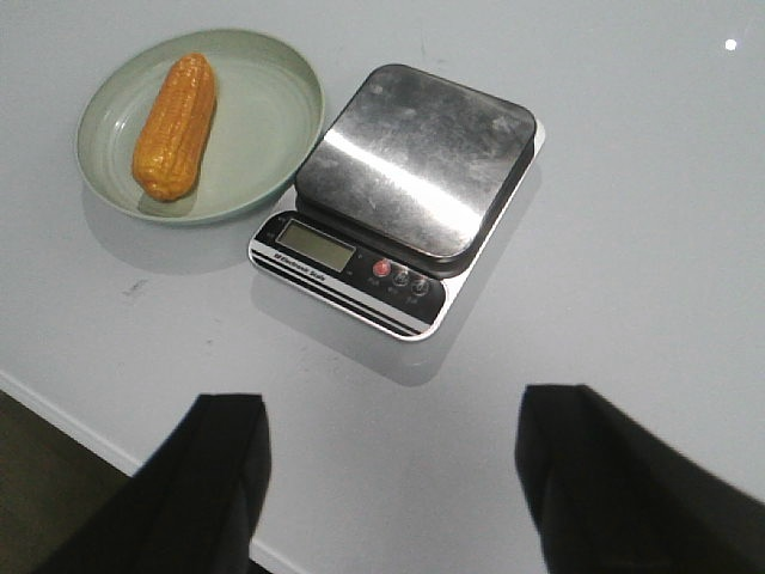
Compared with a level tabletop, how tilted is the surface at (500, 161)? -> 1°
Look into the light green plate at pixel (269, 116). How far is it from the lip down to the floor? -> 0.9 in
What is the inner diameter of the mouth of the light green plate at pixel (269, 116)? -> 7.5 in
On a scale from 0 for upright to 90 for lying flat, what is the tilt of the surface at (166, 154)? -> 60°
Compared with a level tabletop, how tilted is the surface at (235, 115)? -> 2°
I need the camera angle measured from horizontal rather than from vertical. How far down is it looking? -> 62°
